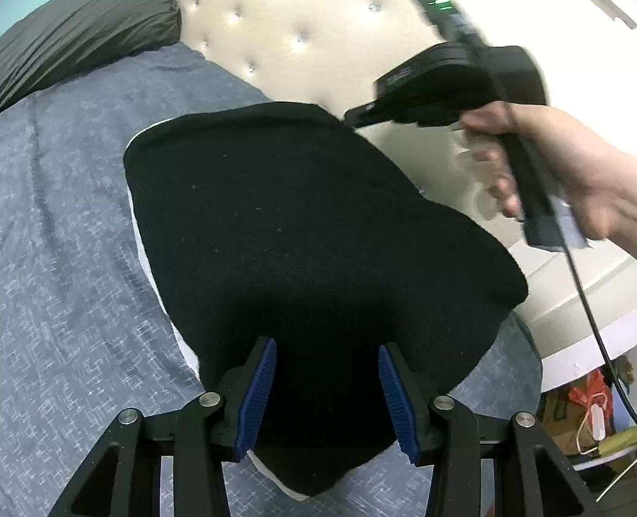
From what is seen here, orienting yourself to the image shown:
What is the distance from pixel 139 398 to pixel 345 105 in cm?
45.1

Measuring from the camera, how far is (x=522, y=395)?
11.51 inches

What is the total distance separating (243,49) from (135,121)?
0.253m

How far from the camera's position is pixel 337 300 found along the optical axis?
154 millimetres

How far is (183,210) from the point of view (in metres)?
0.181

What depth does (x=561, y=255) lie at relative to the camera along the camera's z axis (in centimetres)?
29.4

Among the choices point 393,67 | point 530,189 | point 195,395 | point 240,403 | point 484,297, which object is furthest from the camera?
point 393,67

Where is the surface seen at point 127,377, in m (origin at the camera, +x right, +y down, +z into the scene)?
(-0.172, 0.103, 0.197)

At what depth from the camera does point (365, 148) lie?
22.9cm

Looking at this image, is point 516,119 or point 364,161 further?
point 364,161

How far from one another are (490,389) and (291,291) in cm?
30.1

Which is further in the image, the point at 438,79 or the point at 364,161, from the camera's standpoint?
the point at 364,161

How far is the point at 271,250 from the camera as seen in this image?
164 millimetres

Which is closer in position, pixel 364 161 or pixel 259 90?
pixel 364 161

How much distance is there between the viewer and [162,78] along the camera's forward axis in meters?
0.435

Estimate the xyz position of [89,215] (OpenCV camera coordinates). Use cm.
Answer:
(-28.0, -5.6, 26.4)

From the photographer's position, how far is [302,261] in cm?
16.3

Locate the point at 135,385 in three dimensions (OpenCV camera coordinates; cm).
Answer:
(-16.2, 11.0, 19.5)

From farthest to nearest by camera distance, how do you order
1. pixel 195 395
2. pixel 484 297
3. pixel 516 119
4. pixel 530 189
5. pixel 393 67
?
pixel 393 67 > pixel 195 395 > pixel 484 297 > pixel 530 189 > pixel 516 119

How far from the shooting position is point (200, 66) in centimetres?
48.2

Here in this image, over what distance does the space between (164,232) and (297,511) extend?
0.815 feet

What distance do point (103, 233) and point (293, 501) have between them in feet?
1.110

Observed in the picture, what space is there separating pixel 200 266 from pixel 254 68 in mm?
476
